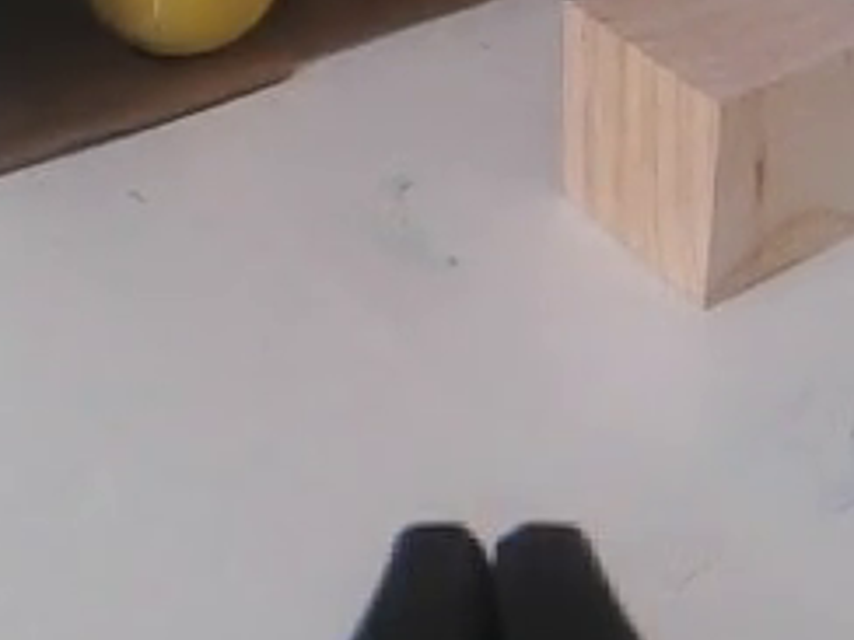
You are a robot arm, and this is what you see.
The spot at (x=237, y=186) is 0.0 centimeters above the table.
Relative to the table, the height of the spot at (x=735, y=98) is 6.1 centimeters.
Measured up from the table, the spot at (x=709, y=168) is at 4.3 centimeters.
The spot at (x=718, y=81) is 6.1 centimeters above the table.
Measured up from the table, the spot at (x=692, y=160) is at 4.2 centimeters.
